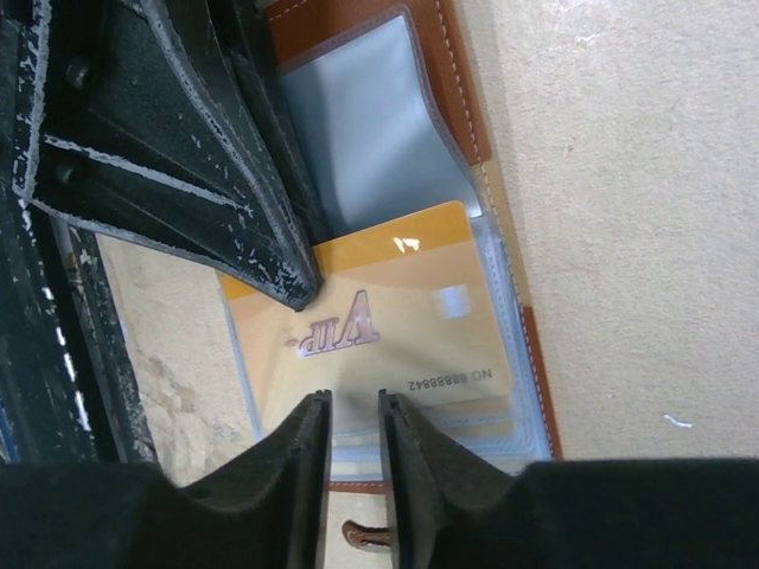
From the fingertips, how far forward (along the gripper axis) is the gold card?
about 2.0 cm
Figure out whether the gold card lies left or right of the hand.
right
